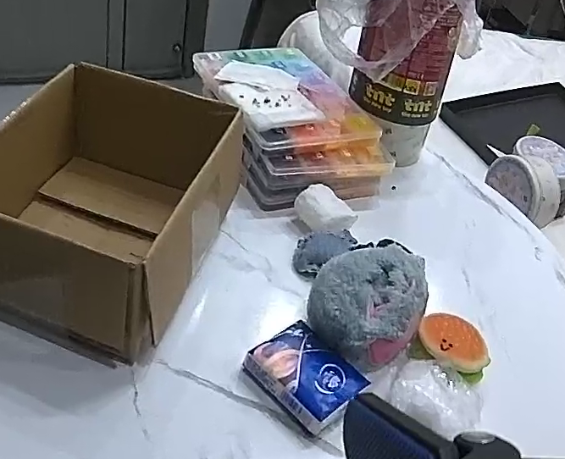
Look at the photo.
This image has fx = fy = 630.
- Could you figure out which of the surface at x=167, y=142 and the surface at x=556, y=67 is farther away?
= surface at x=556, y=67
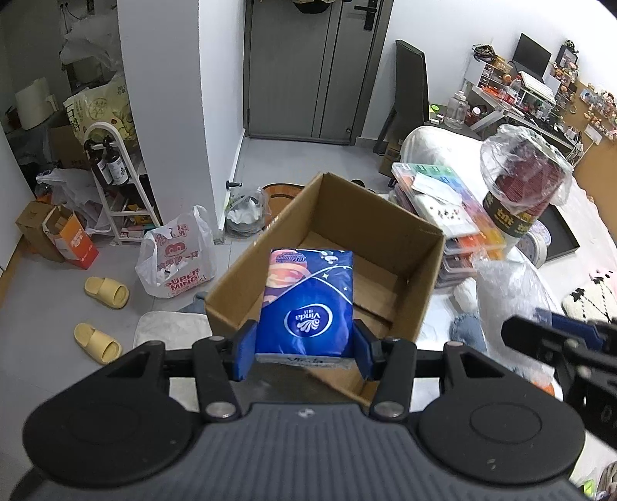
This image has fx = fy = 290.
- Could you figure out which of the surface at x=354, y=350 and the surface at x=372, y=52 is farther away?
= surface at x=372, y=52
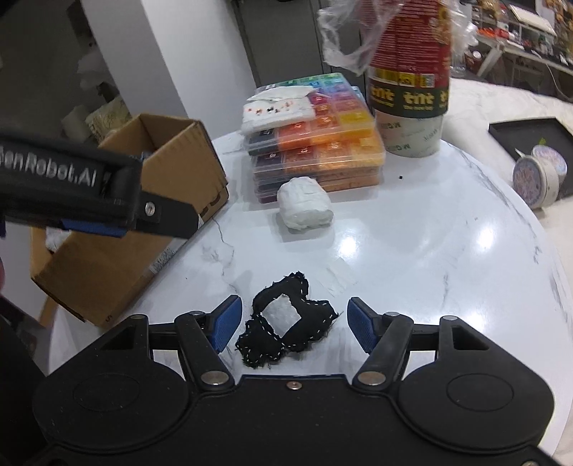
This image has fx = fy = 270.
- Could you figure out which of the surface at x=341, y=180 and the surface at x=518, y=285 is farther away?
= surface at x=341, y=180
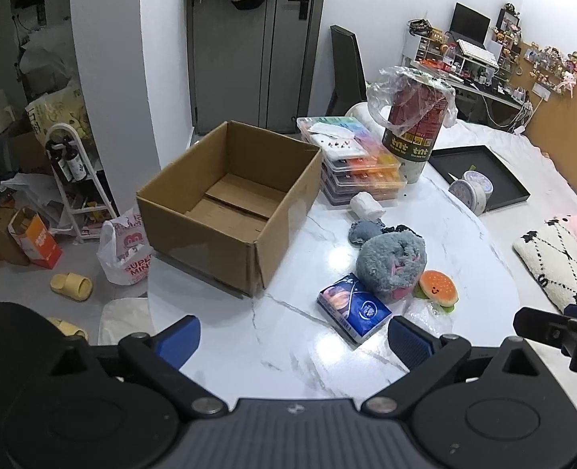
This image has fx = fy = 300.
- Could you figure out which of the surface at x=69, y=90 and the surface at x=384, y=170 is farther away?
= surface at x=69, y=90
